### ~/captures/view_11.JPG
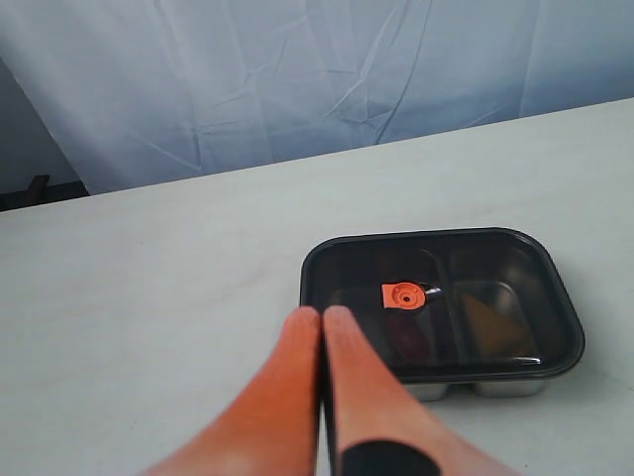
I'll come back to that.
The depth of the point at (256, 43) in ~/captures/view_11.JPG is 64.2 cm.
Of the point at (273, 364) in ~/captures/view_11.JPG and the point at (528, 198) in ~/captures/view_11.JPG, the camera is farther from the point at (528, 198) in ~/captures/view_11.JPG.
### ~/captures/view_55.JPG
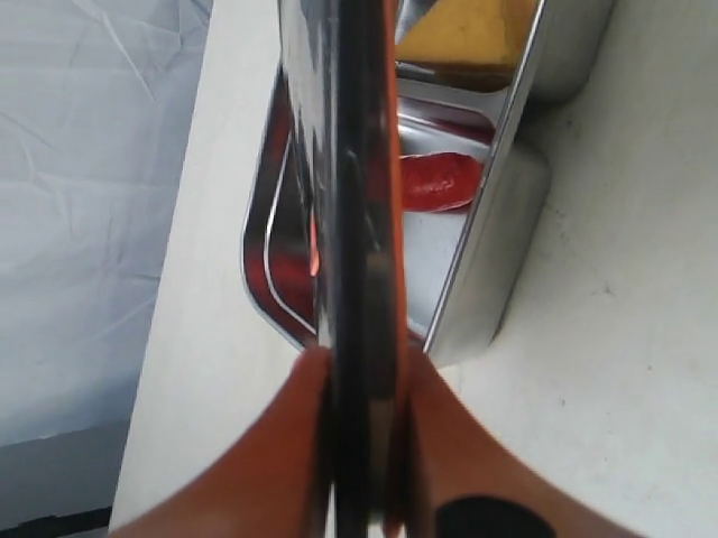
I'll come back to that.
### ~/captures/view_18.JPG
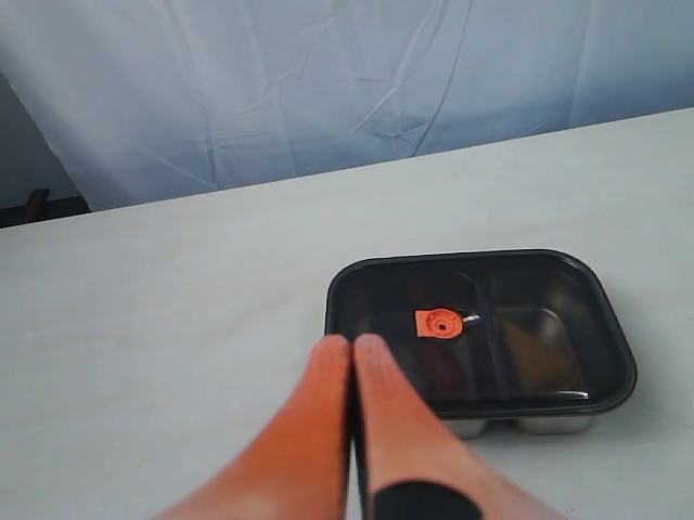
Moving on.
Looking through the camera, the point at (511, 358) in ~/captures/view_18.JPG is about 42.0 cm away.
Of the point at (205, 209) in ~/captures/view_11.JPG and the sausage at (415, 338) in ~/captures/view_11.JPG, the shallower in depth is the sausage at (415, 338) in ~/captures/view_11.JPG.
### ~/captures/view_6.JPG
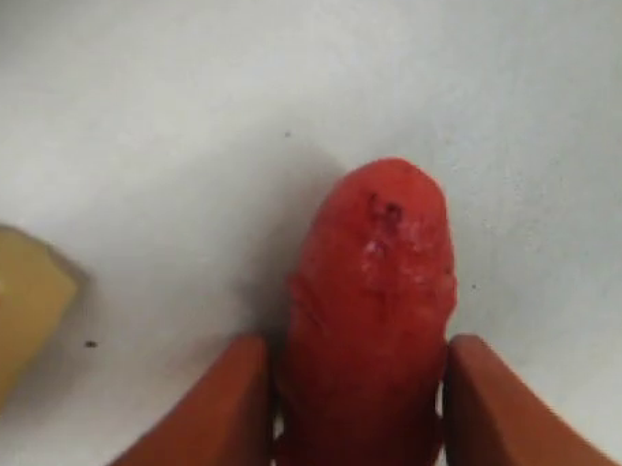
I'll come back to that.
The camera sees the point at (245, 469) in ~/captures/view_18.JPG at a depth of 6.9 cm.
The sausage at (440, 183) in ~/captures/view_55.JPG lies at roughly 25.6 cm from the camera.
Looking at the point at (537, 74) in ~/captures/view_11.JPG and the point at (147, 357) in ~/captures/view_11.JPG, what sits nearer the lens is the point at (147, 357) in ~/captures/view_11.JPG.
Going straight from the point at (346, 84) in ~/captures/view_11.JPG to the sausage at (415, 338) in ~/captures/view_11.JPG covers 42.1 cm.
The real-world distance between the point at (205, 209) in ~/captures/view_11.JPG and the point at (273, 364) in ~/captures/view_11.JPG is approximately 56.7 cm.
